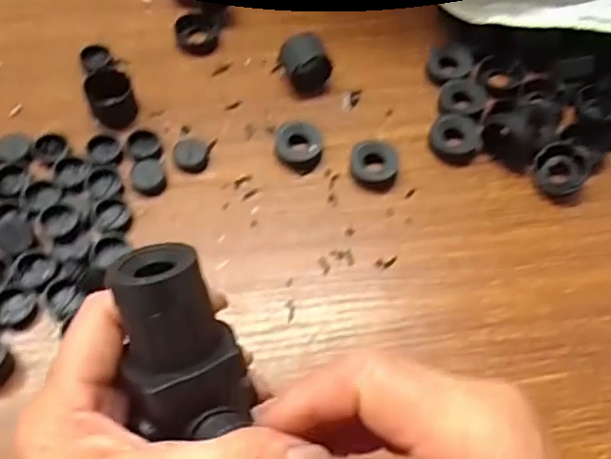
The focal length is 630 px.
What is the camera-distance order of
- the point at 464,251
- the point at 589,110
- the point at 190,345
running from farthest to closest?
the point at 589,110, the point at 464,251, the point at 190,345

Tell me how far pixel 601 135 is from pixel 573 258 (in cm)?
8.6

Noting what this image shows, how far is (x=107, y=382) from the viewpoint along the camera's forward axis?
214 mm

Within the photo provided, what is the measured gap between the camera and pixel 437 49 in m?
0.42

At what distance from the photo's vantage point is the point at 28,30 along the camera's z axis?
43.6cm

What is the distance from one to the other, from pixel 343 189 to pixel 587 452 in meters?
0.19

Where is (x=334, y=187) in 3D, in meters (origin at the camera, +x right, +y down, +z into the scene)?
(0.017, -0.025, 0.377)

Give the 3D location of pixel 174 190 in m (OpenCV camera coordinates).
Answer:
(-0.077, -0.023, 0.371)

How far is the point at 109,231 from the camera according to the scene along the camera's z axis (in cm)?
35.3

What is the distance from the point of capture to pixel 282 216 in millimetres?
365

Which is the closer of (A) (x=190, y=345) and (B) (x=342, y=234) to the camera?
(A) (x=190, y=345)

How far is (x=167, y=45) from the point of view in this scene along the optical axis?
0.43 m

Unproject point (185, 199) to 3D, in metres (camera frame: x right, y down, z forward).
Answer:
(-0.071, -0.018, 0.368)

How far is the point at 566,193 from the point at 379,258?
12.3 centimetres

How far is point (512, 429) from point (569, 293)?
17.8 centimetres

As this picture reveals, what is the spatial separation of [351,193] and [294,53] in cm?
9.8

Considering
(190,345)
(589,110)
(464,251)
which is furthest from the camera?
(589,110)

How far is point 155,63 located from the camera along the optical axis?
420mm

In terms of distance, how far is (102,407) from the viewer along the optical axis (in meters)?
0.21

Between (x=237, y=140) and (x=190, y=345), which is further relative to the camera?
(x=237, y=140)

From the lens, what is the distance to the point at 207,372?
207 mm

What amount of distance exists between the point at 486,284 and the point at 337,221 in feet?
0.30
